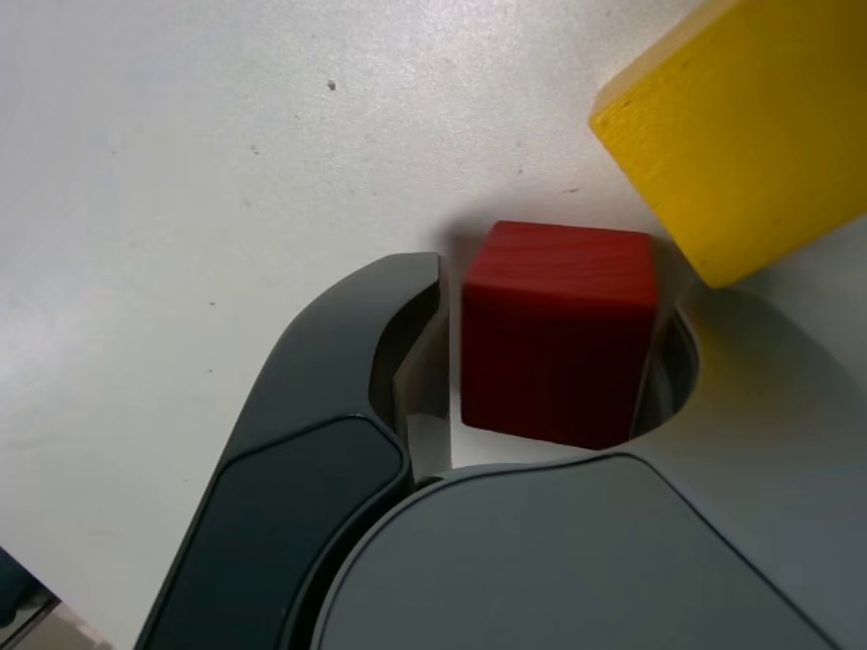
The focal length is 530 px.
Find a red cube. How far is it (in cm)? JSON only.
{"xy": [556, 359], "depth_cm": 11.1}
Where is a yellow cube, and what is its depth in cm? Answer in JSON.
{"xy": [759, 136], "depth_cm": 7.9}
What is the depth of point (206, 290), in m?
0.188
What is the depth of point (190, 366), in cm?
21.3
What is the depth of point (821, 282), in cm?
12.6
